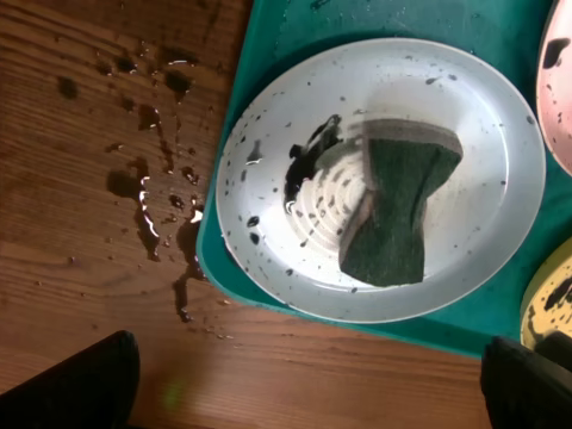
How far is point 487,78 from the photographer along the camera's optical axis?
0.184m

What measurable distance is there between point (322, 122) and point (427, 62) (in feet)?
0.203

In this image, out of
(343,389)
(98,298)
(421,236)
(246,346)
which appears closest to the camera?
(421,236)

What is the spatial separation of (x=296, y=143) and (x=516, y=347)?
6.47 inches

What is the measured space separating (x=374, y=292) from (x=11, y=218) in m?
0.251

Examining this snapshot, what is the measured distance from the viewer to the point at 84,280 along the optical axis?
0.958 feet

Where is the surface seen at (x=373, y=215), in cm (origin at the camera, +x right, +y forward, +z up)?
(5.0, 21.6, 0.0)

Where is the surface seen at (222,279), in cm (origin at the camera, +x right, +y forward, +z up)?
(-4.3, 26.5, -4.4)

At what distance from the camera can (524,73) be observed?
0.637 feet

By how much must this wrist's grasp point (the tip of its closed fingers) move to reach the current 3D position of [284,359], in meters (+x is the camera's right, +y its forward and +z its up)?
(-0.006, 0.238, -0.091)

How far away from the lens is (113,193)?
25.1 centimetres

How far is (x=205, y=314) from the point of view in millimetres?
306

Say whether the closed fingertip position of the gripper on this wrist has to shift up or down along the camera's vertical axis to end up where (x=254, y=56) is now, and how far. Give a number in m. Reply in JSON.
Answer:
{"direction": "up", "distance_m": 0.111}

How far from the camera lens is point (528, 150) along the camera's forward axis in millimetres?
203

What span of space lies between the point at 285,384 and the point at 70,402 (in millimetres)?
307

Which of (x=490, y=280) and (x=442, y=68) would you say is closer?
(x=442, y=68)

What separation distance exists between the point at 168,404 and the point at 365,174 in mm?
301

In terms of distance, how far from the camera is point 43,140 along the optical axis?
23.3cm

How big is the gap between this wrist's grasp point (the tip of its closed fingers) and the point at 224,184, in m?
0.144

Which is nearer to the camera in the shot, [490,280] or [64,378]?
[64,378]

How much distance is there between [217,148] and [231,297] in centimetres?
12.1

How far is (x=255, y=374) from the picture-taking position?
346 mm

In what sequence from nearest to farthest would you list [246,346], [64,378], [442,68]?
[64,378], [442,68], [246,346]

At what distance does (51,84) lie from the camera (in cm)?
21.5

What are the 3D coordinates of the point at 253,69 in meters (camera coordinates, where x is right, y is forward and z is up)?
(-0.016, 0.195, 0.072)

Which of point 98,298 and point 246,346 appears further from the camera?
point 246,346

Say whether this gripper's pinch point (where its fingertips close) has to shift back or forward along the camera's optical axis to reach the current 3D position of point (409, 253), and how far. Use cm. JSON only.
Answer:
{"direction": "forward", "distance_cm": 12.6}
